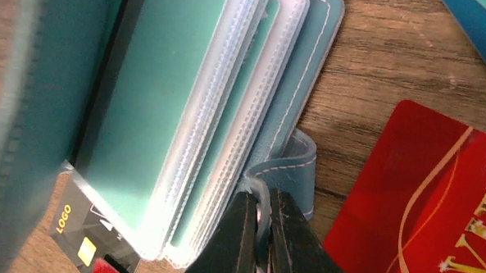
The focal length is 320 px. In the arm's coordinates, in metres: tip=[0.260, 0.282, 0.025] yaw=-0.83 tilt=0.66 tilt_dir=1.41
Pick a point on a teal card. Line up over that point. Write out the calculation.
Teal card: pixel (161, 87)
Going straight down, the gripper lands at: (277, 202)
Error right in the image ≈ -0.022 m
Error up in the image ≈ 0.037 m
Image right, in the arm's axes = (cos(yaw), sin(yaw)) = (cos(-0.83), sin(-0.83)) = (0.675, -0.738)
Image up, in the arm's axes = (-sin(yaw), cos(yaw)) = (0.738, 0.675)
Move = error right × image right + error up × image up = -0.022 × (0.675, -0.738) + 0.037 × (0.738, 0.675) = (0.012, 0.041) m
Target = tip + move = (0.260, 0.282) + (0.012, 0.041) = (0.272, 0.323) m
Distance to move = √(0.012² + 0.041²) = 0.043 m
Already lined up (within 0.02 m)? 0.043 ≥ 0.02, so no
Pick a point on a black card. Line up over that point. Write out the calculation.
Black card: pixel (83, 231)
Going straight down, the gripper lands at: (277, 202)
Error right in the image ≈ -0.095 m
Error up in the image ≈ -0.024 m
Image right, in the arm's axes = (cos(yaw), sin(yaw)) = (cos(-0.83), sin(-0.83)) = (0.675, -0.738)
Image up, in the arm's axes = (-sin(yaw), cos(yaw)) = (0.738, 0.675)
Move = error right × image right + error up × image up = -0.095 × (0.675, -0.738) + (-0.024) × (0.738, 0.675) = (-0.082, 0.054) m
Target = tip + move = (0.260, 0.282) + (-0.082, 0.054) = (0.178, 0.336) m
Distance to move = √((-0.082)² + 0.054²) = 0.098 m
Already lined up (within 0.02 m)? 0.098 ≥ 0.02, so no
